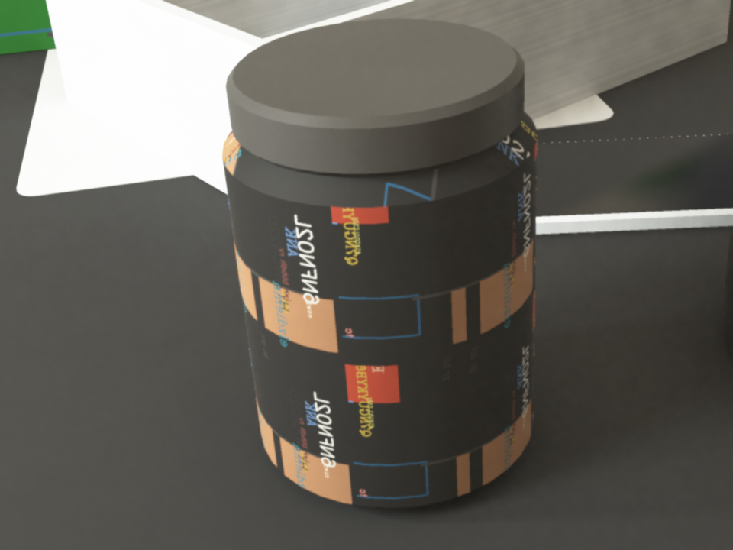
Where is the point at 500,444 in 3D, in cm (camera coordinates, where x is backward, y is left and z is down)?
(-30.3, -3.6, 4.6)

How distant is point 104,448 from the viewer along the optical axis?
33.9cm

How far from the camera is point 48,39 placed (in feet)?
2.21

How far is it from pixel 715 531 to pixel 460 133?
12.8 centimetres

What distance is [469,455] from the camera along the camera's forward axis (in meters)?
0.30

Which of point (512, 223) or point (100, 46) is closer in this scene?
point (512, 223)

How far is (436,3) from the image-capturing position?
470 millimetres

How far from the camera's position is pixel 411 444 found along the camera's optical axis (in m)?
0.29

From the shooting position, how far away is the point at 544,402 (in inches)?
13.56

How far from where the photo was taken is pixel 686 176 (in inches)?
17.94

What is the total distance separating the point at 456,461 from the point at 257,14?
0.41 metres

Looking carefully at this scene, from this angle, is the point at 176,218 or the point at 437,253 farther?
the point at 176,218

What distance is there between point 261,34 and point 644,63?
0.22 m

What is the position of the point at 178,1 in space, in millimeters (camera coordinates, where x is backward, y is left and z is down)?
(-611, 103, -150)

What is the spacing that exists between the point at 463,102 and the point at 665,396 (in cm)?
13.7

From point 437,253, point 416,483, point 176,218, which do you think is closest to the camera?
point 437,253

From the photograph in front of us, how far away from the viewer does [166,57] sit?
0.49 metres

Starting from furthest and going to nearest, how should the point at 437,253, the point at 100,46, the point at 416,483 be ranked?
the point at 100,46
the point at 416,483
the point at 437,253

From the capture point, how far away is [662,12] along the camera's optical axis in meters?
0.57

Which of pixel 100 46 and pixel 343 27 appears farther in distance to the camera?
pixel 100 46

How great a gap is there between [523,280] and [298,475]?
8.2cm

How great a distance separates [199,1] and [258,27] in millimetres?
43

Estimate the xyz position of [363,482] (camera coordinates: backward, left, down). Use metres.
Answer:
(-0.296, 0.001, 0.055)
